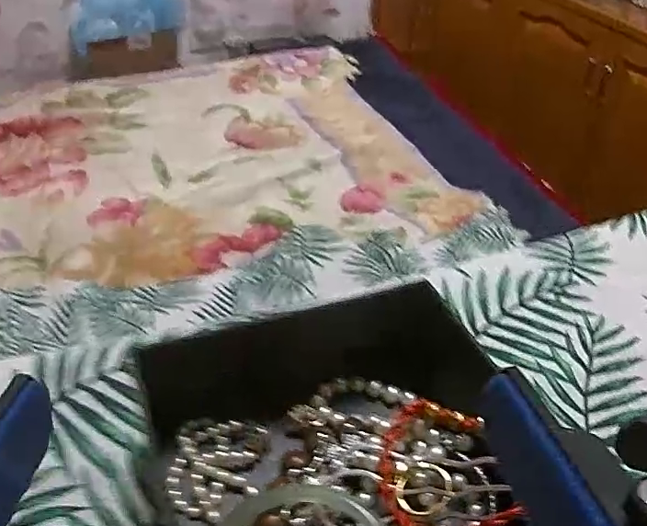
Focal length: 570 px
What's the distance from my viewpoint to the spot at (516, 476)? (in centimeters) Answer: Depth: 10.0cm.
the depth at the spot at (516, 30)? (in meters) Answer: It's 1.499m away.
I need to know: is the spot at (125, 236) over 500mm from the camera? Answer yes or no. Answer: Yes
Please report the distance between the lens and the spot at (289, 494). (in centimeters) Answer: Its depth is about 19.8cm.
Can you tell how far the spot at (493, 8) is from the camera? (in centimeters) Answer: 155.3cm.
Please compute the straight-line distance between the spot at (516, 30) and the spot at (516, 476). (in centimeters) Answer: It's about 166.1cm.
